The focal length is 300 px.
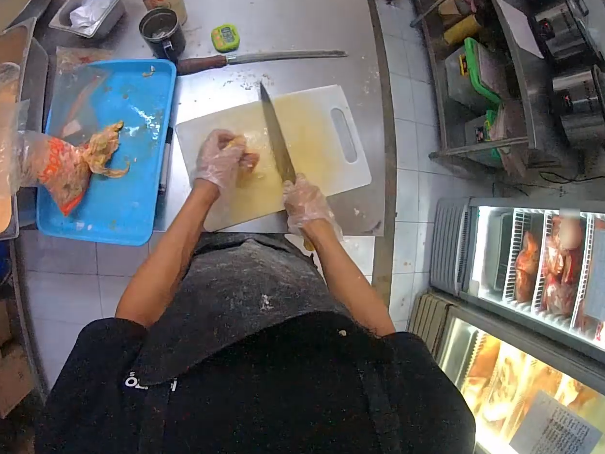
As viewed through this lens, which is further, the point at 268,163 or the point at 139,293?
the point at 268,163

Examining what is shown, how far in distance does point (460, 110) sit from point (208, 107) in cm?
145.2

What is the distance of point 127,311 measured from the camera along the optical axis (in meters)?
0.357

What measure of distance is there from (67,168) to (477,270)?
66.63 inches

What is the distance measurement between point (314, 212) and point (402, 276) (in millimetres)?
1299

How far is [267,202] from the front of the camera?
61.6 centimetres

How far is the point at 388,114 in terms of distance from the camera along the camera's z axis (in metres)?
1.508

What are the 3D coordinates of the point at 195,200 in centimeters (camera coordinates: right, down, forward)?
(-16.6, -4.3, 44.3)

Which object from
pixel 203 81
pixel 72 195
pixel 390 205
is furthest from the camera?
pixel 390 205

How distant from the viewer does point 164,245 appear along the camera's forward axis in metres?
0.408

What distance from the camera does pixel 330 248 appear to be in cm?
52.0

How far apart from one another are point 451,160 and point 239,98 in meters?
1.311

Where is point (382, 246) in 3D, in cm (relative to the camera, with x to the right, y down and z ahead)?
(44.6, 10.6, 159.7)

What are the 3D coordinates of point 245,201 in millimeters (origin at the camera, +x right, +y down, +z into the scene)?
(-118, -54, 611)

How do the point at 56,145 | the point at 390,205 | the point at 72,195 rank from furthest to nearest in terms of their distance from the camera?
the point at 390,205 > the point at 72,195 > the point at 56,145

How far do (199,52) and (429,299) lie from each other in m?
1.602

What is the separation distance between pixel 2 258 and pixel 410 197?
220.4cm

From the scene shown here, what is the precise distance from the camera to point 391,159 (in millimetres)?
1529

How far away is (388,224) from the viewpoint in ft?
5.252

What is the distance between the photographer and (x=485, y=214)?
4.402 ft

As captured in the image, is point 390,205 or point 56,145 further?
point 390,205

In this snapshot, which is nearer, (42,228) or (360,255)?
(42,228)

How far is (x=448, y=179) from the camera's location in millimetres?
1513
